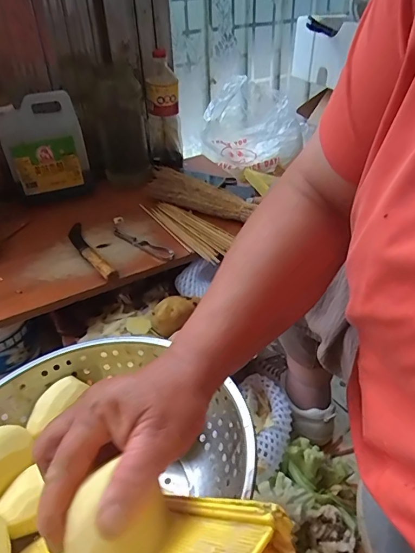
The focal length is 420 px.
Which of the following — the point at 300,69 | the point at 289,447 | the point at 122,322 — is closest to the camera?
the point at 289,447

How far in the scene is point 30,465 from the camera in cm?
46.0

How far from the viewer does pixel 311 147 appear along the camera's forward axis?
0.357m

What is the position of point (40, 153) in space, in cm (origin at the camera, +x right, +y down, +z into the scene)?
(-34.5, -25.4, 86.2)

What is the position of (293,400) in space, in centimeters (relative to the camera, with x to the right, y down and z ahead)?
(15.1, 21.7, 72.9)

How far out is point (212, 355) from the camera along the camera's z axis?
30.1 cm

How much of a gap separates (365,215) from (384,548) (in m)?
0.358

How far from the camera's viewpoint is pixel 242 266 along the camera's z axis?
0.334m

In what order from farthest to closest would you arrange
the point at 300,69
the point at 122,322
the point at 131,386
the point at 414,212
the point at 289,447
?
the point at 300,69
the point at 122,322
the point at 289,447
the point at 131,386
the point at 414,212

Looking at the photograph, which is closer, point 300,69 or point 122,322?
point 122,322

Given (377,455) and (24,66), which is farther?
(24,66)

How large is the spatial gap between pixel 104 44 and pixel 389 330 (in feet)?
3.185

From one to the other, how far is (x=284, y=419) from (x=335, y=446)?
14.3 centimetres

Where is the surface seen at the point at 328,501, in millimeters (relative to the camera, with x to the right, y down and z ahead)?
(183, 343, 635)

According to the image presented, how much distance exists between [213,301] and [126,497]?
0.152 m

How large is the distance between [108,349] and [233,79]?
0.920 meters

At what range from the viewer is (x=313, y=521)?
615 millimetres

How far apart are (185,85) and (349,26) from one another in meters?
0.429

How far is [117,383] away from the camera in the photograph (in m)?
0.282

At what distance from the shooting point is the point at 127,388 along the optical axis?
277mm

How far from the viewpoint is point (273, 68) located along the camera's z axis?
1240 mm

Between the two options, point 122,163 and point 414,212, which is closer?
point 414,212

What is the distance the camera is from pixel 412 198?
0.684 feet
